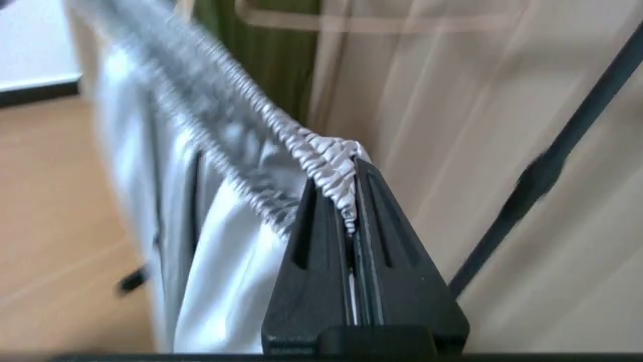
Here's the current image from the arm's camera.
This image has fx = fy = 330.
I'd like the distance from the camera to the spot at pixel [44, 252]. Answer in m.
0.995 m
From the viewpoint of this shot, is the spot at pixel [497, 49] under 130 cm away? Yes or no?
yes
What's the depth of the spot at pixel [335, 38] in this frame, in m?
0.717 m
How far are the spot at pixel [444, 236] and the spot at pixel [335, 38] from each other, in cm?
54.3 cm
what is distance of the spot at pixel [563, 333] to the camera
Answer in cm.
78.6 cm
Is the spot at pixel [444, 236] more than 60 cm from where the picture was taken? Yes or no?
yes
